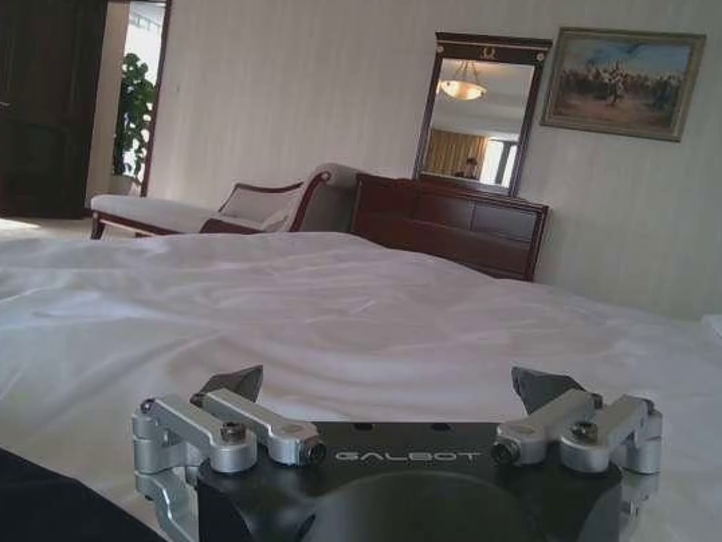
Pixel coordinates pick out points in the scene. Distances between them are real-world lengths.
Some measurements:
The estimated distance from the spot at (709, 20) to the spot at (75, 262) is 12 ft.
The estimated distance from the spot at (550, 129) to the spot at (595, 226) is 2 ft.
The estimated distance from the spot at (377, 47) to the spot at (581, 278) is 7 ft.
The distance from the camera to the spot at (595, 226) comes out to 11 ft.
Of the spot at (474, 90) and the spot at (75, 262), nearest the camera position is the spot at (75, 262).
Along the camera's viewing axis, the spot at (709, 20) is 10 ft out.
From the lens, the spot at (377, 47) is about 12 ft away.
